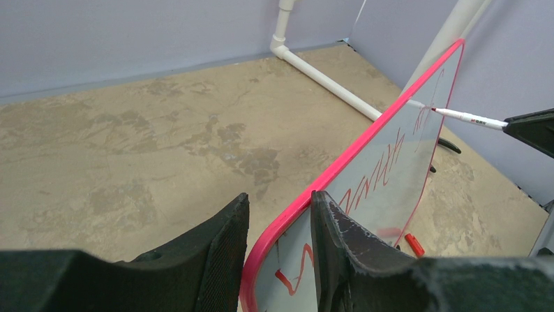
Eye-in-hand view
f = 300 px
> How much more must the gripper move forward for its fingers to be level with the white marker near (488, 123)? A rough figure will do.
15 cm.
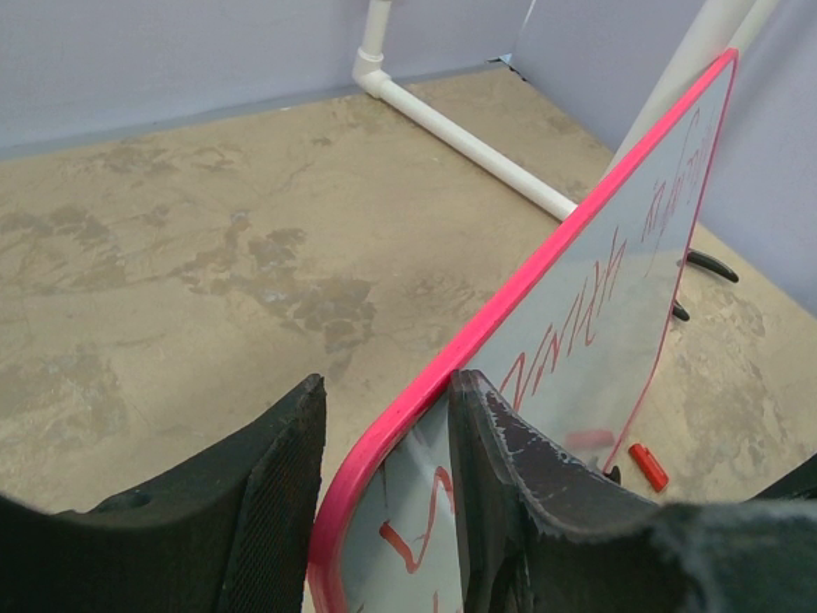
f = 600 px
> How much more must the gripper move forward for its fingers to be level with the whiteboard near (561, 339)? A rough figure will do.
5 cm.
